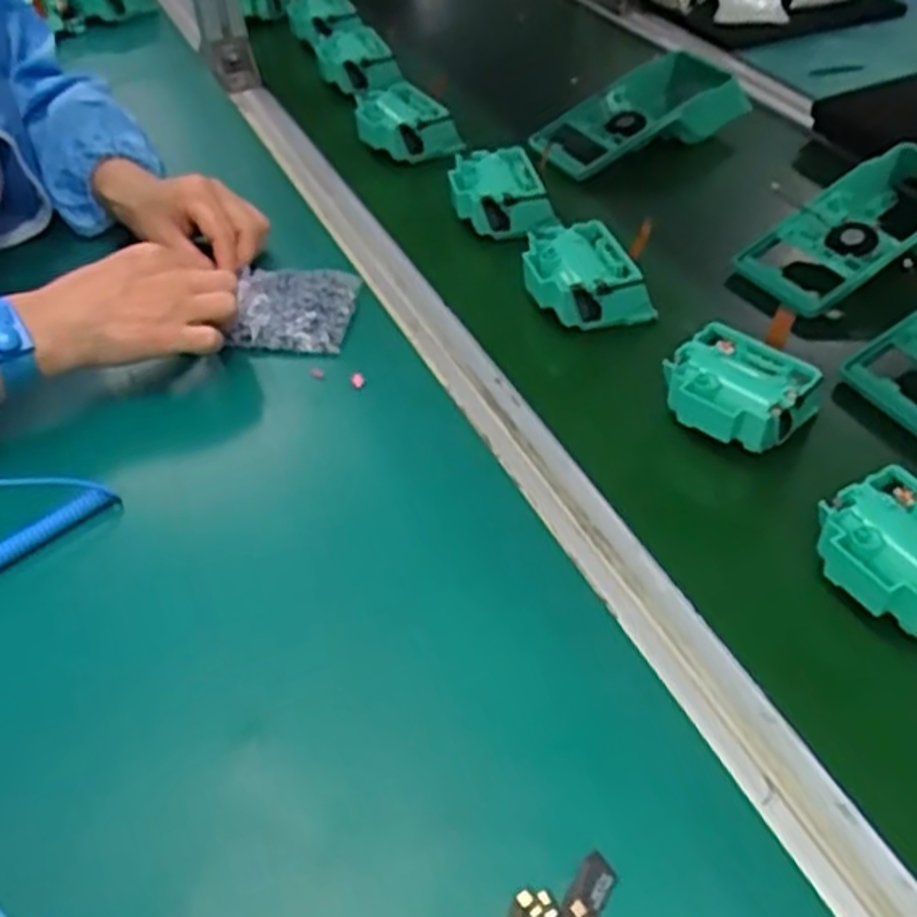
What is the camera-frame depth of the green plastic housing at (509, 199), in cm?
73.9
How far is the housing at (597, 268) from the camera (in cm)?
65.1
